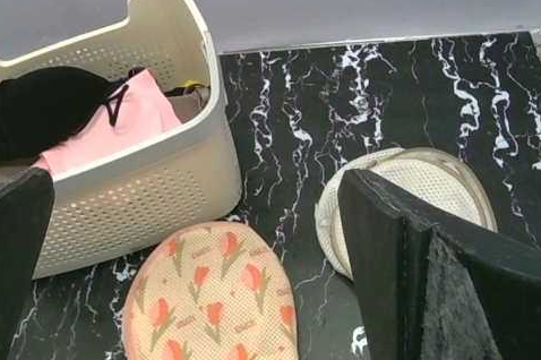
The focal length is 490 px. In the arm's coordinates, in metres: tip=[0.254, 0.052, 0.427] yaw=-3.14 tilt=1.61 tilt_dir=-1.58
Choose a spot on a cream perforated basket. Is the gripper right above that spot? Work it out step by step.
Cream perforated basket: at (162, 188)
Spot straight below the gripper: below the image
Error right in the image ≈ -0.126 m
Error up in the image ≈ 0.211 m
Image right, in the arm's axes = (cos(yaw), sin(yaw)) = (cos(-3.14), sin(-3.14)) = (-1.000, -0.002)
Image up, in the arm's axes = (-sin(yaw), cos(yaw)) = (0.002, -1.000)
Move = error right × image right + error up × image up = -0.126 × (-1.000, -0.002) + 0.211 × (0.002, -1.000) = (0.126, -0.211) m
New position = tip + move = (0.254, 0.052) + (0.126, -0.211) = (0.380, -0.159) m
Length of the move = √(0.126² + (-0.211)²) = 0.246 m
Lined up (within 0.02 m)? 0.246 ≥ 0.02, so no
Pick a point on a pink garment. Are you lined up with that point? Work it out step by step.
Pink garment: at (145, 116)
Spot straight below the gripper: below the image
Error right in the image ≈ -0.138 m
Error up in the image ≈ 0.286 m
Image right, in the arm's axes = (cos(yaw), sin(yaw)) = (cos(-3.14), sin(-3.14)) = (-1.000, -0.002)
Image up, in the arm's axes = (-sin(yaw), cos(yaw)) = (0.002, -1.000)
Move = error right × image right + error up × image up = -0.138 × (-1.000, -0.002) + 0.286 × (0.002, -1.000) = (0.139, -0.286) m
New position = tip + move = (0.254, 0.052) + (0.139, -0.286) = (0.393, -0.234) m
Length of the move = √(0.139² + (-0.286)²) = 0.318 m
Lined up (within 0.02 m)? 0.318 ≥ 0.02, so no
